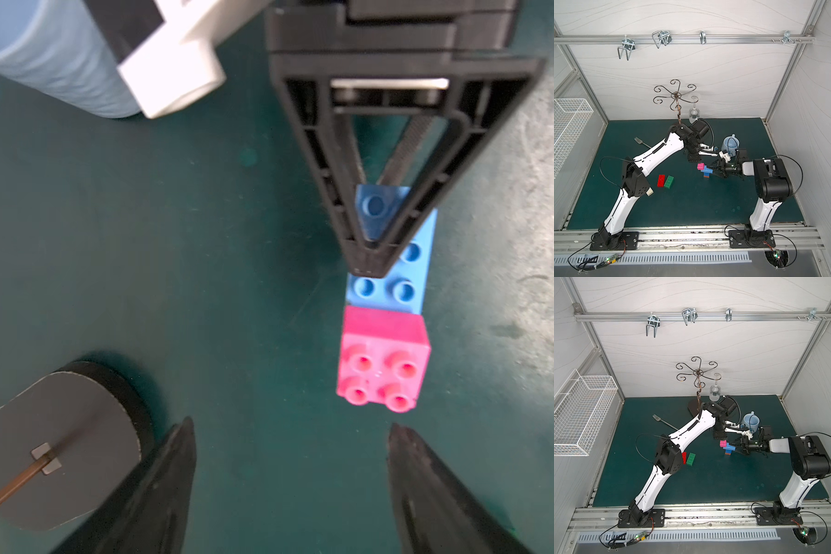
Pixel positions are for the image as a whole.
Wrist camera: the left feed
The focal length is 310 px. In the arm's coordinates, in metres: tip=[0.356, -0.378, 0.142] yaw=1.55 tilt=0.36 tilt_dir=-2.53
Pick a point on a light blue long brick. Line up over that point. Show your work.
Light blue long brick: pixel (386, 287)
Where the gripper would land: (333, 311)
Offset right in the image ≈ 0.029 m
Offset up in the image ≈ 0.037 m
Image right, in the arm's axes = (cos(yaw), sin(yaw)) = (cos(1.55), sin(1.55)) = (0.021, 1.000)
Image up, in the arm's axes = (-sin(yaw), cos(yaw)) = (-1.000, 0.021)
Move = offset right · image right + offset up · image up = 0.029 · (0.021, 1.000) + 0.037 · (-1.000, 0.021) = (-0.036, 0.030) m
New position = tip + move = (0.356, -0.378) + (-0.036, 0.030) = (0.320, -0.348) m
Distance to move = √((-0.036)² + 0.030²) = 0.047 m
Lined up before the move (within 0.02 m)? 0.047 ≥ 0.02, so no
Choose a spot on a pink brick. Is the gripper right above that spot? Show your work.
Pink brick: pixel (381, 370)
Where the gripper would land: (333, 311)
Offset right in the image ≈ 0.028 m
Offset up in the image ≈ 0.011 m, ignoring height (the point only appears below the landing spot because of the viewpoint)
Image right, in the arm's axes = (cos(yaw), sin(yaw)) = (cos(1.55), sin(1.55)) = (0.021, 1.000)
Image up, in the arm's axes = (-sin(yaw), cos(yaw)) = (-1.000, 0.021)
Move = offset right · image right + offset up · image up = 0.028 · (0.021, 1.000) + 0.011 · (-1.000, 0.021) = (-0.010, 0.028) m
New position = tip + move = (0.356, -0.378) + (-0.010, 0.028) = (0.346, -0.350) m
Distance to move = √((-0.010)² + 0.028²) = 0.030 m
Lined up (within 0.02 m)? 0.030 ≥ 0.02, so no
